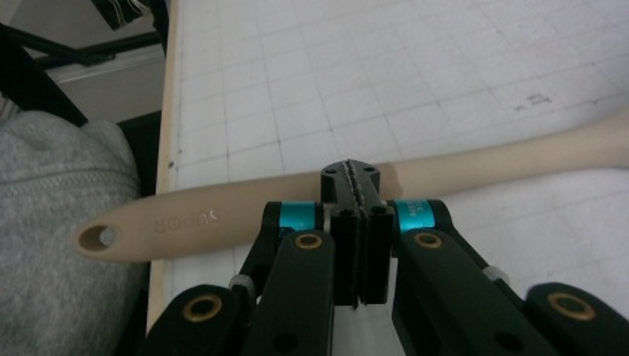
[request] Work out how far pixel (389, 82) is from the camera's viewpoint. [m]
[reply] Depth: 0.152 m.
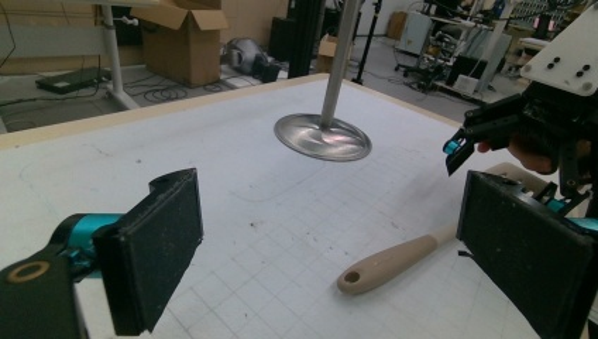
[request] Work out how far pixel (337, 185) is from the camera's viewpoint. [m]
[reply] Depth: 0.363 m.
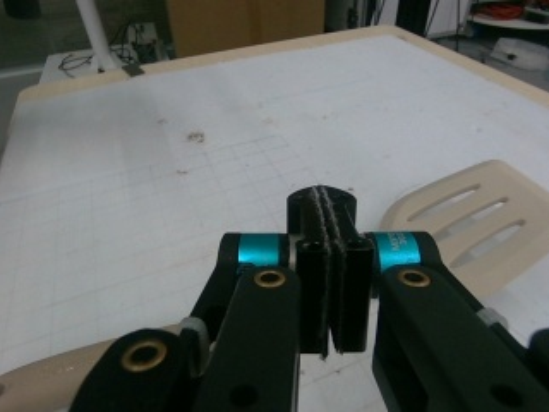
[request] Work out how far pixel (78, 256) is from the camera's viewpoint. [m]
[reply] Depth: 0.245 m.
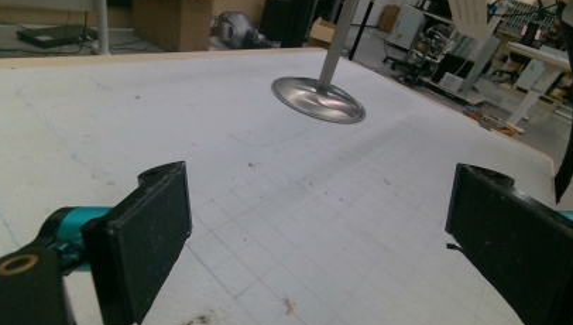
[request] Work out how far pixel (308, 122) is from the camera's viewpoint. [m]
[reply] Depth: 0.399 m.
